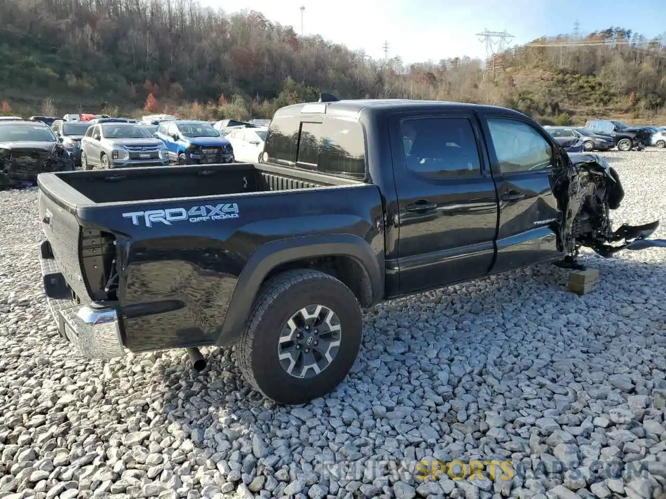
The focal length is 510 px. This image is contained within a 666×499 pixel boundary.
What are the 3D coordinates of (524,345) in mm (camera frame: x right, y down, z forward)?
(1605, 808, 4238)

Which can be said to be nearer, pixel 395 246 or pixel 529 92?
pixel 395 246

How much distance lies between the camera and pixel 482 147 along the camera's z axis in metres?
4.30

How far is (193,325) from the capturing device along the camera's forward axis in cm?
300

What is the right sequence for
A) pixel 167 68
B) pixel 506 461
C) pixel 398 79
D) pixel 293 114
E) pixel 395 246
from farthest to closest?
pixel 398 79 > pixel 167 68 > pixel 293 114 > pixel 395 246 > pixel 506 461

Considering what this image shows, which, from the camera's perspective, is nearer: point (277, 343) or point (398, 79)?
point (277, 343)

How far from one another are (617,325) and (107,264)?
430 cm

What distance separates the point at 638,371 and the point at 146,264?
3.53 metres

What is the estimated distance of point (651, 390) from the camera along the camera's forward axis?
3520 millimetres

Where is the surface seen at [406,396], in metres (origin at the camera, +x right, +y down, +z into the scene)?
(0.50, 1.02, 3.50)

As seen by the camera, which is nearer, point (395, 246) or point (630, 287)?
point (395, 246)

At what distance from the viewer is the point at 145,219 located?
2.75 m

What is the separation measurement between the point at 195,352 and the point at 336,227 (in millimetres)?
1287

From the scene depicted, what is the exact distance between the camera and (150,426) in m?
3.16

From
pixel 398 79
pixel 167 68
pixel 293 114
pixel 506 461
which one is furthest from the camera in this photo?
pixel 398 79

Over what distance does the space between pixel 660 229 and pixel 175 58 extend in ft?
220

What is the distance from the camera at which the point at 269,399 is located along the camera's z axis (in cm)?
343

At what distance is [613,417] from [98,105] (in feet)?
178

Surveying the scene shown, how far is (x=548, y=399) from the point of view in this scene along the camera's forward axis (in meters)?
3.45

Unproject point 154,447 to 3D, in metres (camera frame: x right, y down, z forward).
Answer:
(-1.04, 1.16, 2.96)

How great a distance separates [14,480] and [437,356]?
2.91 meters

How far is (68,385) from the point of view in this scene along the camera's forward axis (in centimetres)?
361

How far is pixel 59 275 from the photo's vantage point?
134 inches
